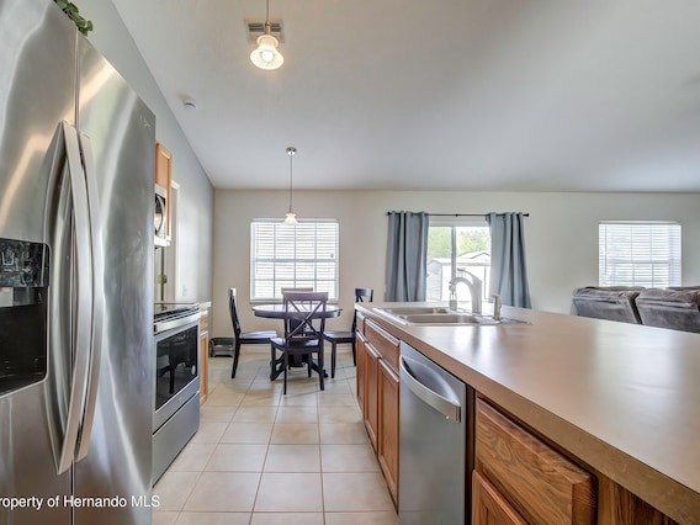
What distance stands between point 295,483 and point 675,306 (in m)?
3.67

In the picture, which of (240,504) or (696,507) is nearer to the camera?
(696,507)

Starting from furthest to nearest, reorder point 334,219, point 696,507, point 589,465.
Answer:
point 334,219 > point 589,465 > point 696,507

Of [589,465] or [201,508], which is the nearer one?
[589,465]

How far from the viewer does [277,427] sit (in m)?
2.36

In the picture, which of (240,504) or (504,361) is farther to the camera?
(240,504)

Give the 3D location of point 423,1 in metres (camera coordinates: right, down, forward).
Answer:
(0.52, -1.89, 2.33)

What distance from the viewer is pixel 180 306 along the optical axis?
215 cm

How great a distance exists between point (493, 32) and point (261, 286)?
161 inches

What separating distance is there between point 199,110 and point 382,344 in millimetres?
3122

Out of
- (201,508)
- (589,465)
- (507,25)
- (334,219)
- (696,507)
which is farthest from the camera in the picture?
(334,219)

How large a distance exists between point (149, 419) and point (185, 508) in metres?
0.74

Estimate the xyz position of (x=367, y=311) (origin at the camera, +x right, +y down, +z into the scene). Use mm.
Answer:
(110, 325, 2132)

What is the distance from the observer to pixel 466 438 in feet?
2.72

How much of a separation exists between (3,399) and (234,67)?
3017 mm

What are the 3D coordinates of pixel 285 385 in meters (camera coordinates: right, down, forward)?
(-0.64, 1.18, 3.04)

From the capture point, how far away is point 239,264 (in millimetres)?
4862

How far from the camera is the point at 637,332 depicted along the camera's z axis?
133 centimetres

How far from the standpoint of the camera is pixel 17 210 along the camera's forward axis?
60 cm

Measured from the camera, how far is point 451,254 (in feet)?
17.0

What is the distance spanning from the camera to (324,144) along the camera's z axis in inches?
153

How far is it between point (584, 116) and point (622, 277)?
3.22 m

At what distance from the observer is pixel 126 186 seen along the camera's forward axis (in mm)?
988
